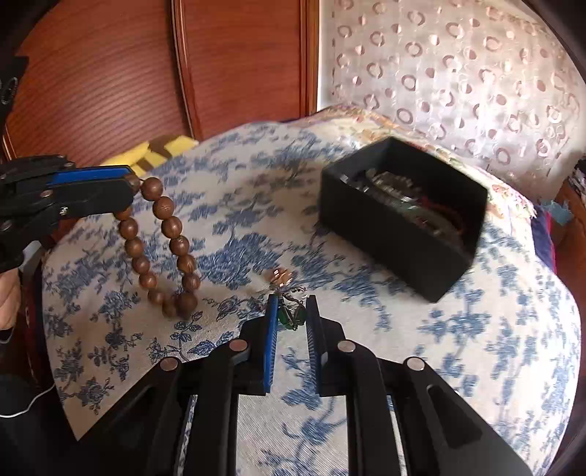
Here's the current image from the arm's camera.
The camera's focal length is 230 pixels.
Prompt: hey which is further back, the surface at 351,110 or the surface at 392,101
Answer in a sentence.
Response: Looking at the surface at 351,110 and the surface at 392,101, the one further back is the surface at 392,101.

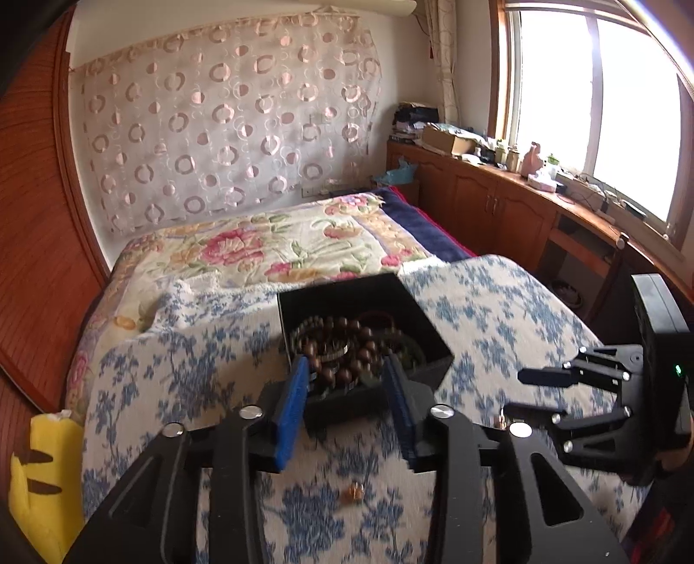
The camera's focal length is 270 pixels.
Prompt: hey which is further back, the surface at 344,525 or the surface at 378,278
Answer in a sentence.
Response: Looking at the surface at 344,525 and the surface at 378,278, the one further back is the surface at 378,278.

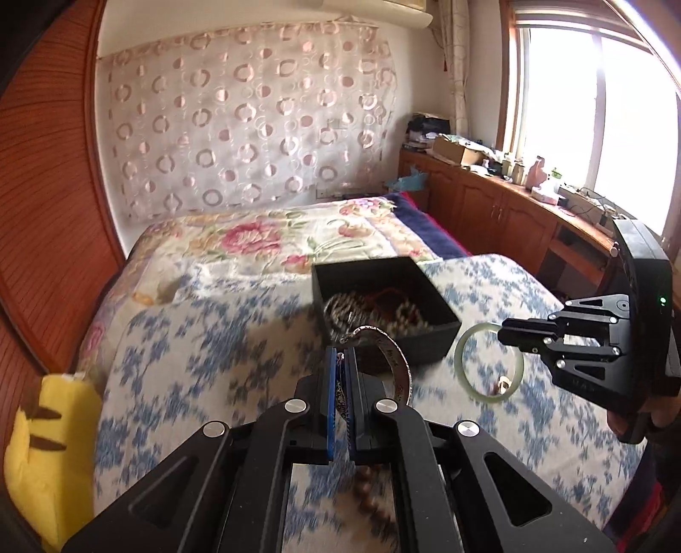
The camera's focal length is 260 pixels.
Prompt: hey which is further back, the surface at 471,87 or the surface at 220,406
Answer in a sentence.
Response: Looking at the surface at 471,87 and the surface at 220,406, the one further back is the surface at 471,87.

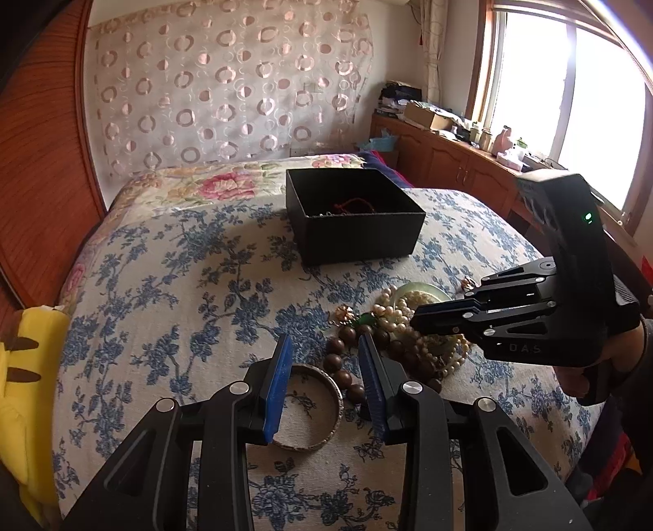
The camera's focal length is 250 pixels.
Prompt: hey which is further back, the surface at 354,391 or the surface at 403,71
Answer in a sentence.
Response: Looking at the surface at 354,391 and the surface at 403,71, the one further back is the surface at 403,71.

